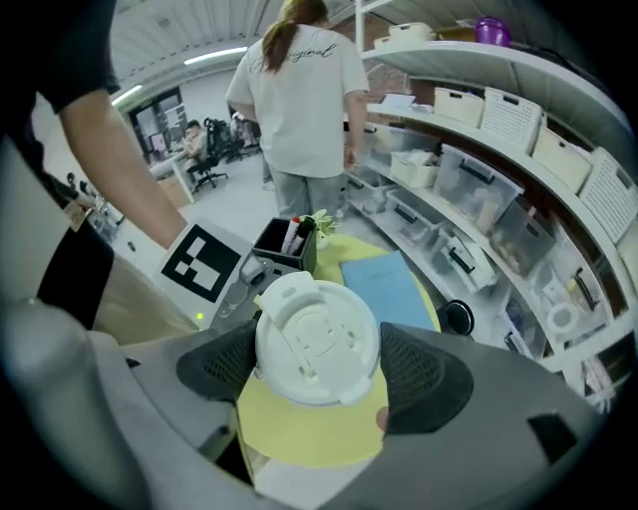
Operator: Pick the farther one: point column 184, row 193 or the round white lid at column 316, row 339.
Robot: Point column 184, row 193 is further.
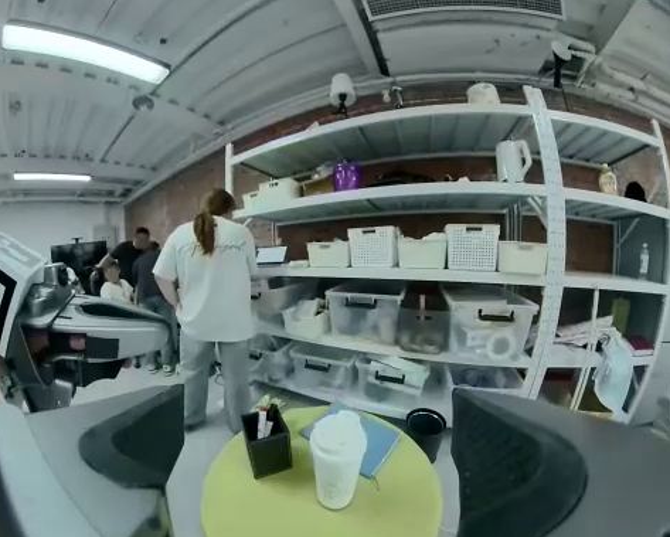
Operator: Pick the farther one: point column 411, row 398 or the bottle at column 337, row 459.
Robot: Point column 411, row 398 is further.
